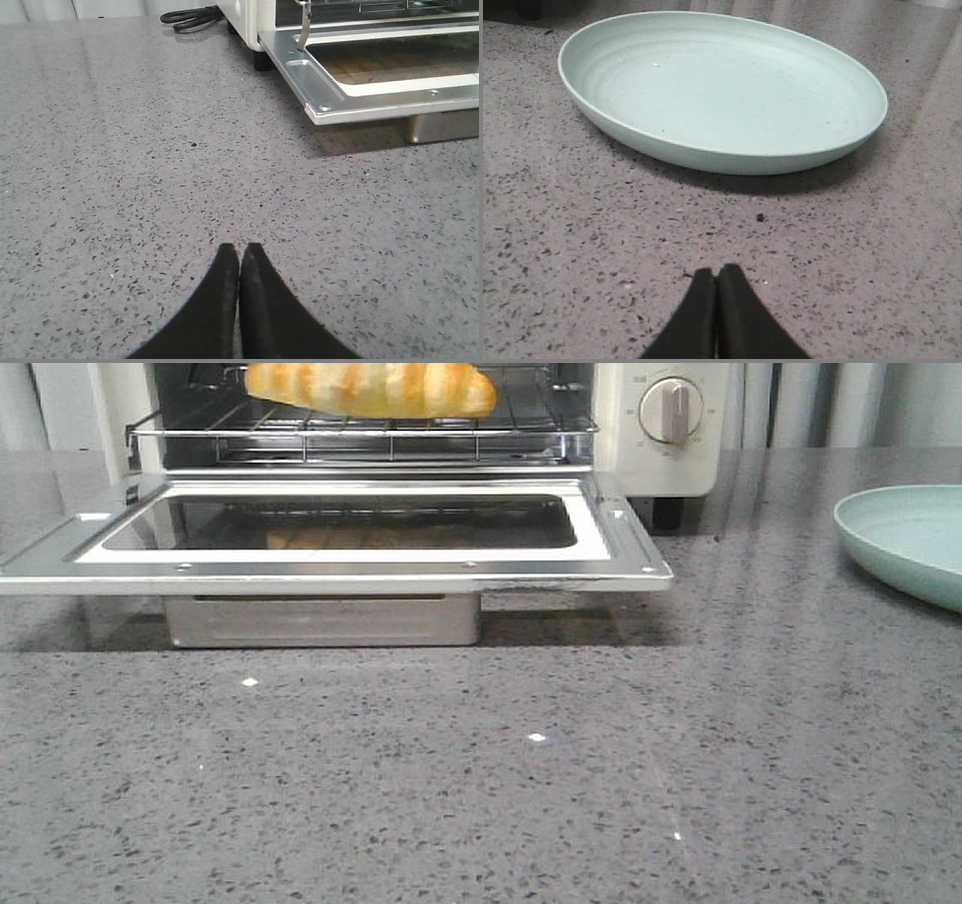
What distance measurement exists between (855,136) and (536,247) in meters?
0.180

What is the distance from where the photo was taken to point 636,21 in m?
0.324

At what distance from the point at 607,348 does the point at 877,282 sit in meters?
0.111

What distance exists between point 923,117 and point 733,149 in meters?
0.161

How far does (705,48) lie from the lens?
0.343 meters

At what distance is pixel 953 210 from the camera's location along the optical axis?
229 mm

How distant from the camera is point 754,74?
0.322 meters

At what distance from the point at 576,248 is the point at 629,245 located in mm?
21

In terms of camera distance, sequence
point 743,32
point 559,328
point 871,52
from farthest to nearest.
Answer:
1. point 871,52
2. point 743,32
3. point 559,328

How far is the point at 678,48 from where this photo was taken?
1.106 feet

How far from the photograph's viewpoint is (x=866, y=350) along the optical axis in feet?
0.511

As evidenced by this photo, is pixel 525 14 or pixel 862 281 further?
pixel 525 14

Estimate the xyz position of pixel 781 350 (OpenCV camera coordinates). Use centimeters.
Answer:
(1.0, 2.9, 7.5)

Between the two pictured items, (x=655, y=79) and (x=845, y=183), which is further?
(x=655, y=79)

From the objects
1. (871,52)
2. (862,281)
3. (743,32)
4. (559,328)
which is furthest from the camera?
(871,52)

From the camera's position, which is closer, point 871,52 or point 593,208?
point 593,208

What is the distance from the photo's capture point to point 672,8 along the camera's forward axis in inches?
17.21

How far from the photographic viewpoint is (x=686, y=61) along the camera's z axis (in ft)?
1.068

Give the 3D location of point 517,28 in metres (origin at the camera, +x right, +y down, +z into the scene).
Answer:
(-0.159, -0.117, 0.338)

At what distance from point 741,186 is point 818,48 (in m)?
0.164

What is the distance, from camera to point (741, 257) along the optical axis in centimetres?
18.2

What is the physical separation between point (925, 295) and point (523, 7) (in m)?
0.348

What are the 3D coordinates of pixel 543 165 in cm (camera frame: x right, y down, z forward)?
(-8.7, -0.7, 21.1)
